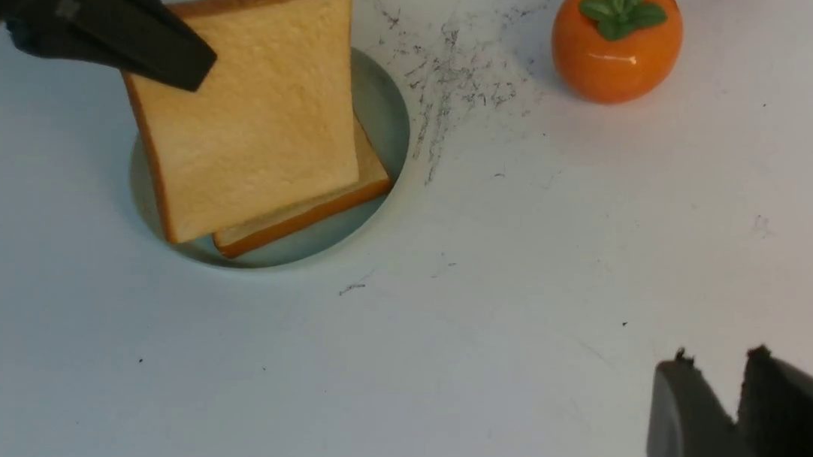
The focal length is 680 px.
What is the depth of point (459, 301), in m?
0.41
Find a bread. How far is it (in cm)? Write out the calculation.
Location: (250, 145)
Endpoints: (140, 133), (350, 79)
Apparent size = √((350 - 140)² + (133 - 79)²) = 217 px
Physical size ≈ 11.1 cm
Distance from the camera = focal length × physical size / apparent size = 680 × 11.1 / 217 = 34.8 cm
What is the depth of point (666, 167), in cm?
44.1
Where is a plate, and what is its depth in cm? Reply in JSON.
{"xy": [377, 98], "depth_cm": 47.9}
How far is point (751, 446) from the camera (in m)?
0.10
